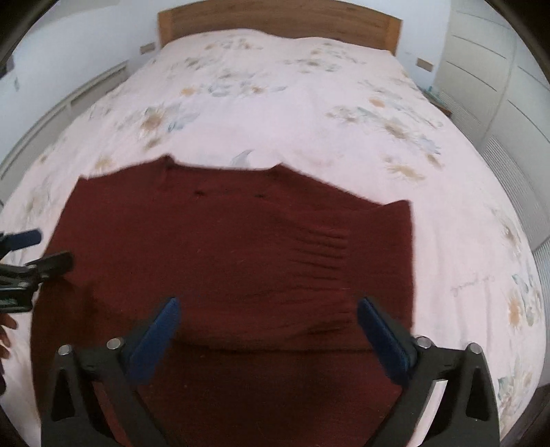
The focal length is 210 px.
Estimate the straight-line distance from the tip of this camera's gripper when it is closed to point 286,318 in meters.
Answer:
0.063

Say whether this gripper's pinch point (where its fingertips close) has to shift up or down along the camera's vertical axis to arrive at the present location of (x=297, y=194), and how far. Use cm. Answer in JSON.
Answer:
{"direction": "up", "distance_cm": 8.6}

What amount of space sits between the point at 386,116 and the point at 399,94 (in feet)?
1.263

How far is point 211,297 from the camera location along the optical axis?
0.187 m

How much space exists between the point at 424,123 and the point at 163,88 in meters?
0.881

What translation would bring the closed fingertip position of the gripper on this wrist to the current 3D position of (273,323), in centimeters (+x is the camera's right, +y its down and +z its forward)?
(0.0, 4.2, 4.6)

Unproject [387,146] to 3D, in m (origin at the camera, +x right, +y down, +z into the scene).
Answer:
(0.231, -0.175, 0.351)

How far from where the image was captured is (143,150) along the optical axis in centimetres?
32.8

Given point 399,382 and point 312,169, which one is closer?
point 399,382

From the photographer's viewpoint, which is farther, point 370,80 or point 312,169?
point 370,80

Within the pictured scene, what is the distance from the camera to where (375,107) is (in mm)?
474

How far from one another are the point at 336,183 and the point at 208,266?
20.1 cm

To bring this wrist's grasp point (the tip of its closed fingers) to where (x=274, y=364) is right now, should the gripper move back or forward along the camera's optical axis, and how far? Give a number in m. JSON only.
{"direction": "forward", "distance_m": 0.029}

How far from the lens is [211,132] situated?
350mm

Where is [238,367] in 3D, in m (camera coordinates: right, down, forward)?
(-0.029, 0.114, 0.155)

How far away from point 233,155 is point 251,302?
225 millimetres

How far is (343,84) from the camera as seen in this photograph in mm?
568

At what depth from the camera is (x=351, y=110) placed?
1.430 ft

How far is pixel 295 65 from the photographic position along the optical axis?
68.1 centimetres

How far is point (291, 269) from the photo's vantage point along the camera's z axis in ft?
0.664

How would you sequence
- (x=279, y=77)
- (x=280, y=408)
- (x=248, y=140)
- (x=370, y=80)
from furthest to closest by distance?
(x=370, y=80) > (x=279, y=77) > (x=248, y=140) > (x=280, y=408)

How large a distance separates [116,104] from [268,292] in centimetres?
84.9

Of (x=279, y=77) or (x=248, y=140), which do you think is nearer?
(x=248, y=140)

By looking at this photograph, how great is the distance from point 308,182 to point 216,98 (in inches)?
15.39

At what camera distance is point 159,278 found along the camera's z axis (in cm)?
19.4

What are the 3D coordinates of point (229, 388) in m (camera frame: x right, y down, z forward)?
(-0.036, 0.131, 0.143)

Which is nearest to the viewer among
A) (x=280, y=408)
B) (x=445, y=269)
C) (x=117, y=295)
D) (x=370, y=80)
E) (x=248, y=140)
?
(x=280, y=408)
